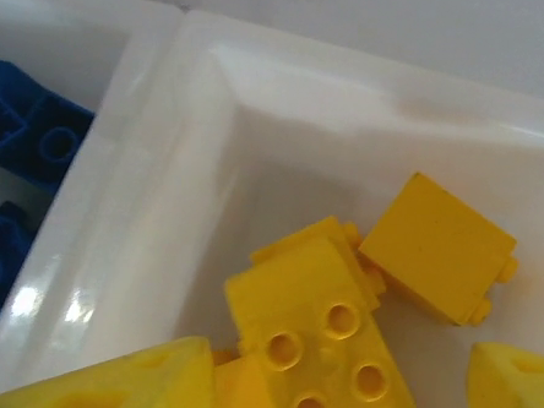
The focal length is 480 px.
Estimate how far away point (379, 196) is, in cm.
18.0
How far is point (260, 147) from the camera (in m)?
0.172
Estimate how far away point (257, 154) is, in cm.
17.6
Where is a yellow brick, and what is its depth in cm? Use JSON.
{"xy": [336, 389], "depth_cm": 12.0}
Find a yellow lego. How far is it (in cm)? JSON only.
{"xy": [438, 249], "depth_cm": 14.4}
